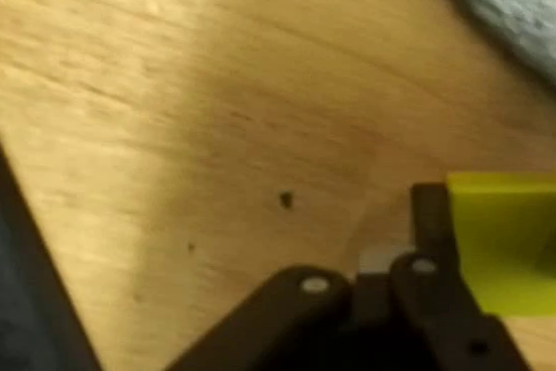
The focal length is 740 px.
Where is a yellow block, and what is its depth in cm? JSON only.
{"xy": [512, 250], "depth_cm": 16.6}
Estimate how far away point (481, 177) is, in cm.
16.9
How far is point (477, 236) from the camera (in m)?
0.164
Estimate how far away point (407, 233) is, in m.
0.202
